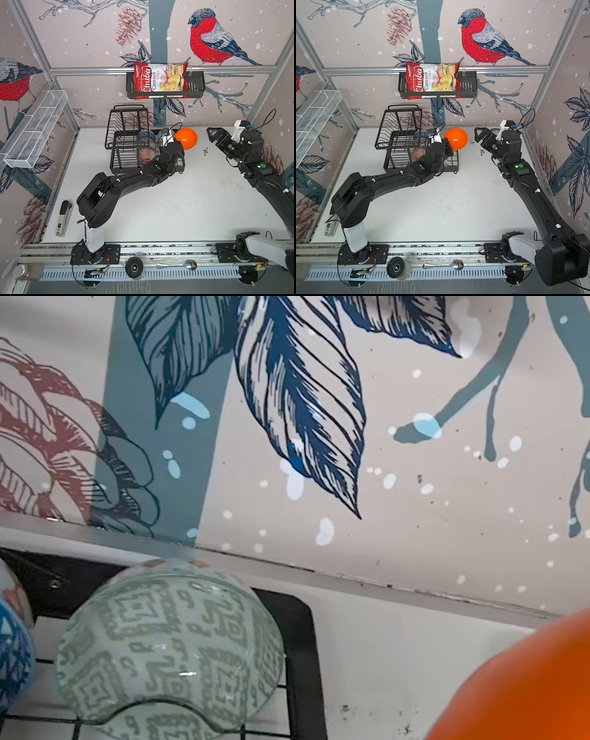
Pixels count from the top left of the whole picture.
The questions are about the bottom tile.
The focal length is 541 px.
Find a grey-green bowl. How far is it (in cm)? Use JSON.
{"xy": [172, 653], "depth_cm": 34.8}
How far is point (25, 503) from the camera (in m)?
0.44
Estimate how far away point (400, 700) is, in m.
0.44
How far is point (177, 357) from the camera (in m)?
0.40
